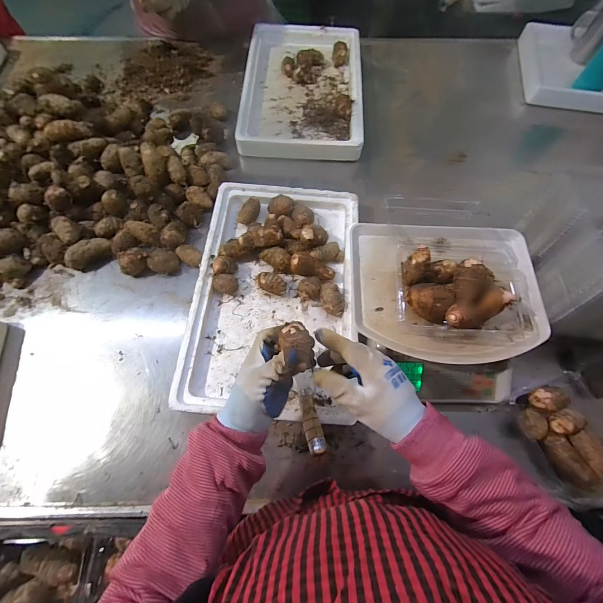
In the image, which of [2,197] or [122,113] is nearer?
[2,197]

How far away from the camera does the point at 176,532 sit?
0.29 m

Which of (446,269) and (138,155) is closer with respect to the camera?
(446,269)

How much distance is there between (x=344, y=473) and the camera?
0.48 metres

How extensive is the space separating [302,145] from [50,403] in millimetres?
747

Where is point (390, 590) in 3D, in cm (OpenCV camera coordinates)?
(5.2, 17.1, 17.9)

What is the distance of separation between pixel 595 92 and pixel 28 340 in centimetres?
148.1

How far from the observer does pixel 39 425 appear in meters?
0.52

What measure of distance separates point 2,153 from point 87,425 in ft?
1.85

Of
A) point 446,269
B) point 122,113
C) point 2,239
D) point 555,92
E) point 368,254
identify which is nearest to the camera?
point 446,269

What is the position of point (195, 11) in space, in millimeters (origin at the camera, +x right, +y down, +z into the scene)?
(-301, -820, 857)

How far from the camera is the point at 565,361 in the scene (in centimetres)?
57.1

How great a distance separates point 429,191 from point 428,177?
41mm

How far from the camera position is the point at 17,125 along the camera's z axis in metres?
0.64

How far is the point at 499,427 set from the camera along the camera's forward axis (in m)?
0.53

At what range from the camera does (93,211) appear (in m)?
0.62

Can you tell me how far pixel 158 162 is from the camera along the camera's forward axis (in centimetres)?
62.6

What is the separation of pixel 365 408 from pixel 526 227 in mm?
570

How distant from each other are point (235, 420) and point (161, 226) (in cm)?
46.0

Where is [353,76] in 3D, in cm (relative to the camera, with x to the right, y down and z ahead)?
(14.2, -61.6, 82.8)

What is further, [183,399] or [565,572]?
[183,399]

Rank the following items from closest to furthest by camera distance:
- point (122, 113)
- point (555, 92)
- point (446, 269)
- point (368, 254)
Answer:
point (446, 269) → point (368, 254) → point (122, 113) → point (555, 92)

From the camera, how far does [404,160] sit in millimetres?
771
